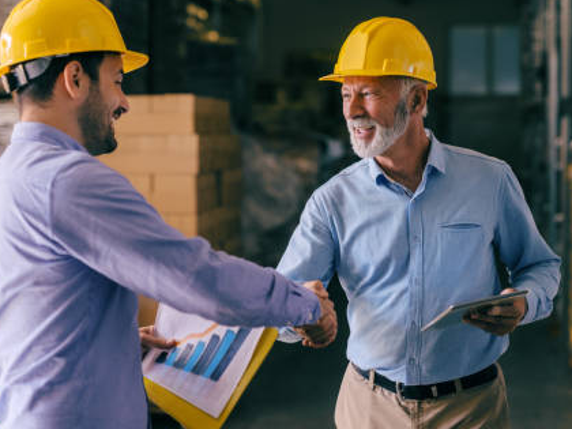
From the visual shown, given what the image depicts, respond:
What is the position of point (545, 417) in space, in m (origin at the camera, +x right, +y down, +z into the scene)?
(1.93, 1.51, 5.88)

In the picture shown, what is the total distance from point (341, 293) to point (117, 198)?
879 cm

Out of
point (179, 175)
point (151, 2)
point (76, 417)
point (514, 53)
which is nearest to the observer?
point (76, 417)

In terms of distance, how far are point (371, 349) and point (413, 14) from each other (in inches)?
692

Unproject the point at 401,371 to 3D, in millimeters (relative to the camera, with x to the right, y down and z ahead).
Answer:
(369, 502, 2522)

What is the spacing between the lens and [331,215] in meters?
2.65

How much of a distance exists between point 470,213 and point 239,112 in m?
7.10

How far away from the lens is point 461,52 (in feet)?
62.9

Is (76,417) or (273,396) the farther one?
(273,396)

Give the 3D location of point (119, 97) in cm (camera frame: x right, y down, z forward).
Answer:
(-44, -31, 205)

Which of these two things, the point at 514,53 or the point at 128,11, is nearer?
the point at 128,11

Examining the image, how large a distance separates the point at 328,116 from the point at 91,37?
39.5 feet

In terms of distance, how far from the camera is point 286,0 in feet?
64.3

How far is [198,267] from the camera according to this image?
1728mm

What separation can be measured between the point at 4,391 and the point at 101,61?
2.79 ft

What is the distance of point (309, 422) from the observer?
231 inches

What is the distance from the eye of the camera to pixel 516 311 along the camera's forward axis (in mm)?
2282

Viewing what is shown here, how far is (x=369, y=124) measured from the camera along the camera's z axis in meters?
2.61

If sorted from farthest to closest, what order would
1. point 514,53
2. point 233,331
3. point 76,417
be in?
point 514,53 → point 233,331 → point 76,417

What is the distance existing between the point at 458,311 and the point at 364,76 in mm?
911

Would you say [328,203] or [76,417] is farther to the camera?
[328,203]

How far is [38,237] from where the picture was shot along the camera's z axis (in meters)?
1.74

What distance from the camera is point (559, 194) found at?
32.6 ft
